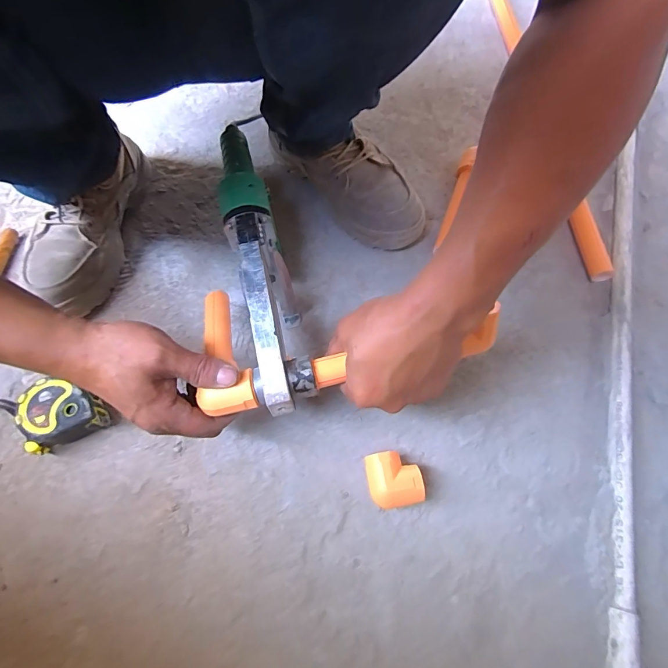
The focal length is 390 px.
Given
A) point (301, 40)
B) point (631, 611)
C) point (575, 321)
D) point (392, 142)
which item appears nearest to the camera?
point (301, 40)

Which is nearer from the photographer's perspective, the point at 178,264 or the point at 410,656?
the point at 410,656

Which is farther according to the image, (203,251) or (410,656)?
(203,251)

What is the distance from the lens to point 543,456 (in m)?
0.40

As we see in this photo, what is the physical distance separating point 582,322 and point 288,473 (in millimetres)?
382

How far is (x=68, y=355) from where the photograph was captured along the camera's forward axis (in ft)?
0.93

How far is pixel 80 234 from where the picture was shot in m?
0.47

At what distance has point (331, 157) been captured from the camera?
0.49 m

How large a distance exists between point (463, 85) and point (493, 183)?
521 millimetres

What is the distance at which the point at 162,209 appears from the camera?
0.56 m

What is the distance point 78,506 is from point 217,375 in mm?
232

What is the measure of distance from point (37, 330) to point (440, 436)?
1.202 ft

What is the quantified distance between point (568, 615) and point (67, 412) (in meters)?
0.50

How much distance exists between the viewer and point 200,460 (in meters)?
0.41

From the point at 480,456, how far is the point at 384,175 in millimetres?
357

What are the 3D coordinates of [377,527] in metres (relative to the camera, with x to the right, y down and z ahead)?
(0.042, 0.186, 0.374)

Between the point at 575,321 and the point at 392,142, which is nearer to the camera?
the point at 575,321

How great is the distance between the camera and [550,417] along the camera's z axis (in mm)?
414

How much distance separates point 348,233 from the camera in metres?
0.53

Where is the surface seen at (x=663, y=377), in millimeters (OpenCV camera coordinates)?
(363, 48, 428)

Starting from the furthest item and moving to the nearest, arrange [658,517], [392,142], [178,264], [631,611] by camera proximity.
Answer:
1. [392,142]
2. [178,264]
3. [658,517]
4. [631,611]

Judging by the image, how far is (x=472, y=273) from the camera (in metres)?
0.25

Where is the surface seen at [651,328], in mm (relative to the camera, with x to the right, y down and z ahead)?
(374, -7, 458)
